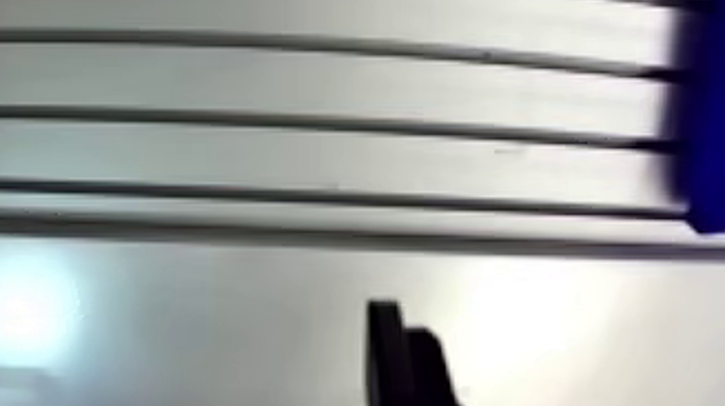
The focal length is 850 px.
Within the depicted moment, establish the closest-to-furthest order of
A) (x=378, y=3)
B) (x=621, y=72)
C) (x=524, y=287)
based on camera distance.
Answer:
(x=378, y=3) < (x=621, y=72) < (x=524, y=287)

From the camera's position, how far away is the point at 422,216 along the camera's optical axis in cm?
56.6

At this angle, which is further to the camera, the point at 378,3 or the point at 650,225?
the point at 650,225

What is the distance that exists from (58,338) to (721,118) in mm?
471

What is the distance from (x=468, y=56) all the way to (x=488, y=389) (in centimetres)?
24.5

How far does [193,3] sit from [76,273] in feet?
0.64

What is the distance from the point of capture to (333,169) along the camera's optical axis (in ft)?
1.78

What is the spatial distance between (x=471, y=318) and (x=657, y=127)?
0.604ft

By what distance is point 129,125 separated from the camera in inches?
20.38

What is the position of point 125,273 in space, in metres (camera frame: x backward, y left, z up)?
(-0.546, 0.156, -0.047)

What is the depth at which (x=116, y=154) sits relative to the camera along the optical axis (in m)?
0.52

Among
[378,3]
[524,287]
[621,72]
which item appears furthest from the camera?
[524,287]

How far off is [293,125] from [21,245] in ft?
0.64

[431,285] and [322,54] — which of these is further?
[431,285]

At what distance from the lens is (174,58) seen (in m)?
0.51

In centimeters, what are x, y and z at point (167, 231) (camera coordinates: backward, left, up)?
(-54.6, 12.7, -1.9)

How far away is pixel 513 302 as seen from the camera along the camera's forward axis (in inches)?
23.07

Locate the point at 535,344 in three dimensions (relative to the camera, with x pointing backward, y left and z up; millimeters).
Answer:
(-602, -126, -102)

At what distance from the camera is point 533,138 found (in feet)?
1.82

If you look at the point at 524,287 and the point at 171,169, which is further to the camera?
the point at 524,287

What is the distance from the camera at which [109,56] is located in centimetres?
50.0

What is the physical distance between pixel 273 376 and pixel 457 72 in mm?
245

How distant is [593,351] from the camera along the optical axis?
60.9 centimetres
